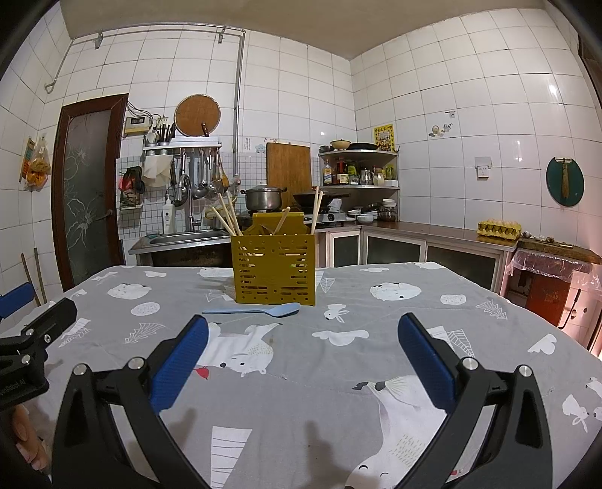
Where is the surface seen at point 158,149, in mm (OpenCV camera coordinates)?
(-985, -670, 1269)

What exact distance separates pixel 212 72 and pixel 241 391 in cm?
210.7

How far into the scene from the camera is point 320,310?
0.384 metres

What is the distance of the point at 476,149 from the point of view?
49.27 inches

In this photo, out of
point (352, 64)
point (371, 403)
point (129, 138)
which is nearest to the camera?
point (371, 403)

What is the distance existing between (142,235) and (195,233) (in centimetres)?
43.5

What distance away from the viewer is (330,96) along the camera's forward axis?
2036mm

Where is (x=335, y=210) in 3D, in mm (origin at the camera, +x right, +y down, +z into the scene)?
(284, -314, 1944)

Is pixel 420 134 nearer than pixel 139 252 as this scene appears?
No

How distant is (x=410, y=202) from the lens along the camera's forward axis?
1.879 meters

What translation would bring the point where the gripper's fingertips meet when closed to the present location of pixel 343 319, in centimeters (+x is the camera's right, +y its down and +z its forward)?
(6.4, 7.9, 22.1)

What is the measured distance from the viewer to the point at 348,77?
2.127 m

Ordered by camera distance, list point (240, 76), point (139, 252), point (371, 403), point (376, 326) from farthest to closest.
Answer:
point (240, 76) → point (139, 252) → point (376, 326) → point (371, 403)

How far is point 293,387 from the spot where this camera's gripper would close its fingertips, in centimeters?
13.5

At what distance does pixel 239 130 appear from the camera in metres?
1.639

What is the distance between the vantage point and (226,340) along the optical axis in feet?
0.952

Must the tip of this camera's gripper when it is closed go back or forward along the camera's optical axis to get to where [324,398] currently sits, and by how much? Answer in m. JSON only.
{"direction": "forward", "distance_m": 0.061}

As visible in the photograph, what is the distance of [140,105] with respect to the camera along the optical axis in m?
1.172

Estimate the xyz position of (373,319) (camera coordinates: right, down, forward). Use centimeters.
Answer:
(11.4, 11.6, 34.4)

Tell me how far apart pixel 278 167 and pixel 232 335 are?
68.42 inches

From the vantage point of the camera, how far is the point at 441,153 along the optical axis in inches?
59.90

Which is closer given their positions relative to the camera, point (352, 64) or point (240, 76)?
point (240, 76)

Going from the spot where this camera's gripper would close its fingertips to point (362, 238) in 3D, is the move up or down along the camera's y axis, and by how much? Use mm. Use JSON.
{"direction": "up", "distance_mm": 98}

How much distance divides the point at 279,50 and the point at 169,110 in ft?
4.036

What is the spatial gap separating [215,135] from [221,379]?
175.9 centimetres

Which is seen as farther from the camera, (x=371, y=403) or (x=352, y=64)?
(x=352, y=64)

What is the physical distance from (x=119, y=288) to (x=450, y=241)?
4.672ft
